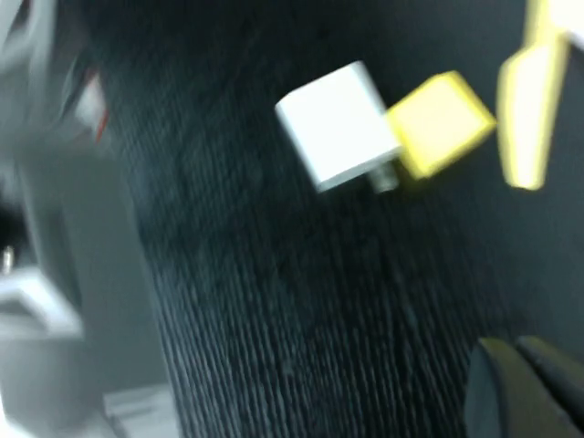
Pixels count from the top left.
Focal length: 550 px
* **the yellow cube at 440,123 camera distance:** 31.3 cm
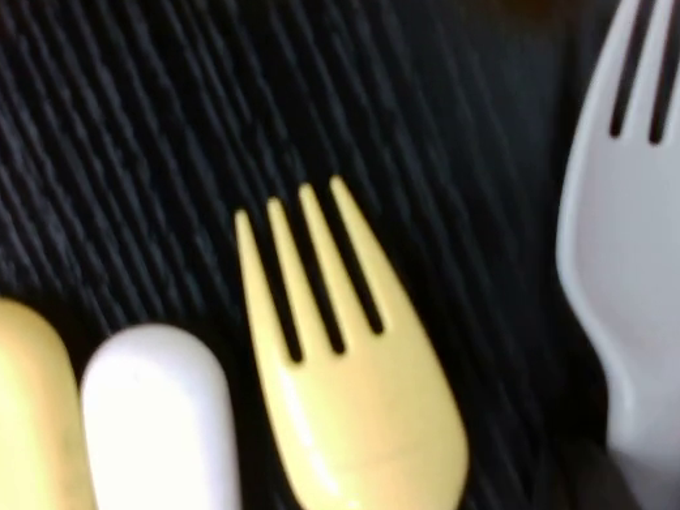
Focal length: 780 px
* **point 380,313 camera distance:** 11.3 cm
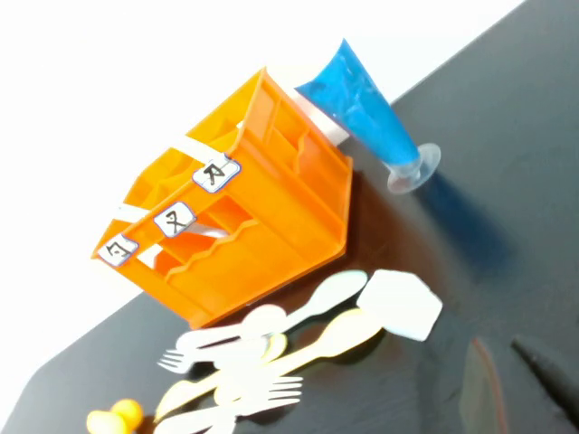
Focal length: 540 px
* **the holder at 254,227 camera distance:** 36.7 cm
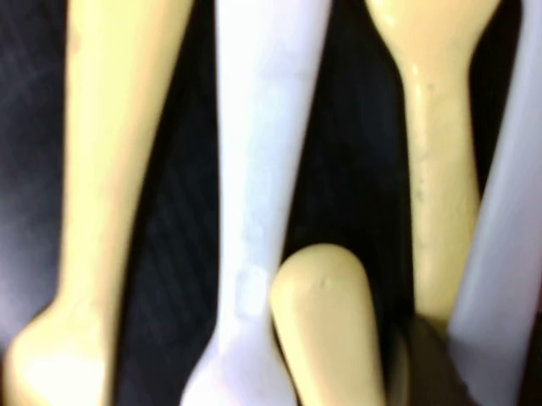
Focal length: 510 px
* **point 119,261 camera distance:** 11.7 cm
